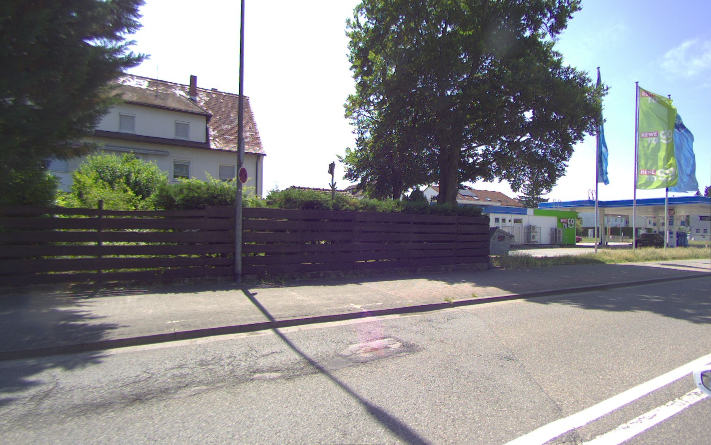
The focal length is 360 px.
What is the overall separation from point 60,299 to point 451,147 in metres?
12.8

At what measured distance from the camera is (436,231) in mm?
12352

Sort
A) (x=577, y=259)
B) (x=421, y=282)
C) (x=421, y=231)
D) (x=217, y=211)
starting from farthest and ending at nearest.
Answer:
(x=577, y=259) → (x=421, y=231) → (x=421, y=282) → (x=217, y=211)

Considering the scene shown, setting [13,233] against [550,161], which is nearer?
[13,233]

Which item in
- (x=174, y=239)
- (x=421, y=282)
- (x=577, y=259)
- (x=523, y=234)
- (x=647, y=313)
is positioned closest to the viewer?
(x=647, y=313)

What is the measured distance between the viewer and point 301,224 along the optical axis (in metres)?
9.94

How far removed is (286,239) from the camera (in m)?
9.72

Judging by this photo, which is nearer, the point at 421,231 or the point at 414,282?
the point at 414,282

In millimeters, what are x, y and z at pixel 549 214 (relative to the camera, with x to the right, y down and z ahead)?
(21582, -1181, 41104)

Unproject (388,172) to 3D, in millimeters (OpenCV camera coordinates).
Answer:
(1766, -2927, 21252)

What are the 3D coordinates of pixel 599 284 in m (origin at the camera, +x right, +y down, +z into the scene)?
(6.82, 1.59, 10.29)

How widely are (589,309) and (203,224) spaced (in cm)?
837

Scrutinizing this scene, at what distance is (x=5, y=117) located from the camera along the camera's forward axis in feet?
19.7

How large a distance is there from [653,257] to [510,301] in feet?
58.1

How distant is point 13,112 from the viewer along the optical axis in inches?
236

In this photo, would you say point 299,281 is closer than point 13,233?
No

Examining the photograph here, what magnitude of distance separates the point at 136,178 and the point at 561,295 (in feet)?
63.7

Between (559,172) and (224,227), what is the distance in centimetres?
1579

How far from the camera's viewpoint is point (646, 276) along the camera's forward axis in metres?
11.8

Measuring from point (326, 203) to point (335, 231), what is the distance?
0.85m

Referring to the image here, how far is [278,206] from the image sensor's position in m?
9.98

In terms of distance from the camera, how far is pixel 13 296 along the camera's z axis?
6.66 meters

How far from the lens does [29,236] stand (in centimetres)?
709
